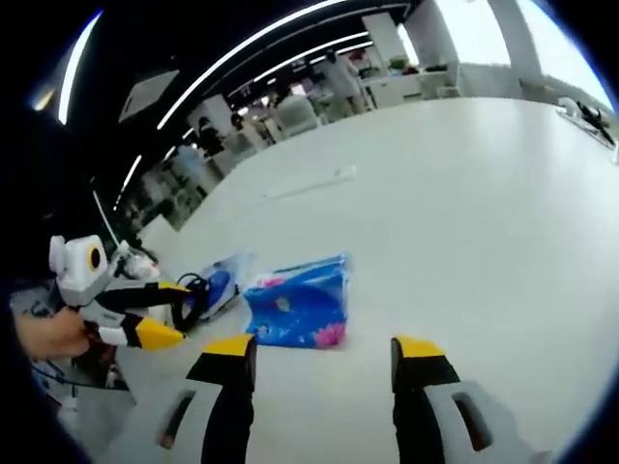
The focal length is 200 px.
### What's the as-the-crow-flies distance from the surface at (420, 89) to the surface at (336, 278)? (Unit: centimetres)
337.1 centimeters.

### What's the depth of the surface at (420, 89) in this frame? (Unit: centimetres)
214.6 centimeters.

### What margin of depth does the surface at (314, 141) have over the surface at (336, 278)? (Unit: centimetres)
52.4 centimeters.

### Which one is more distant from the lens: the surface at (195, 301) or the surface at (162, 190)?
The surface at (162, 190).

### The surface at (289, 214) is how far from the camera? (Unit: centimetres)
39.2 centimeters.

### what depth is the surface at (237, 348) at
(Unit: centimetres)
8.0 centimeters.

